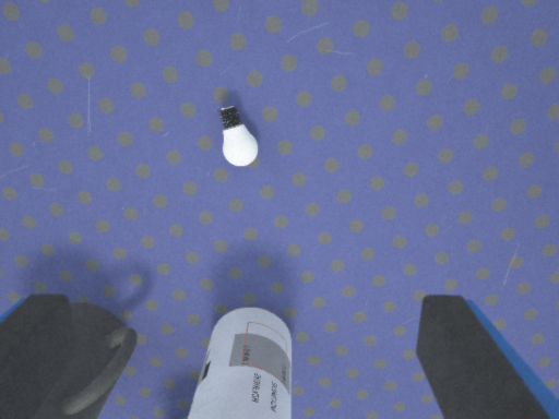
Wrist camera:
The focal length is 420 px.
### Using depth, how far is the can seen at column 246, row 369 from the mug seen at column 91, row 363? Report lengths in mm. Roughly is fine.
Approximately 117 mm.

### Give me the depth of the can seen at column 246, row 369. Report lengths in mm. Roughly is fine.
Approximately 271 mm.

### How far is pixel column 551, row 290 from me, looking through this camera? Report lengths in mm. Roughly is fine.
Approximately 331 mm.

### Camera-to-pixel column 484, row 264 range? Report lengths in mm. Roughly is fine.
Approximately 325 mm.

### Checking: how far is pixel column 9, row 182 from my camera right now? Report lengths in mm. Roughly is fine.
Approximately 313 mm.

### Quick one: the bulb seen at column 237, row 138 or pixel column 417, row 251, which is farther out from the camera?
Pixel column 417, row 251.

### Does the mug seen at column 91, row 363 lie beyond 200 mm of the camera?
Yep.

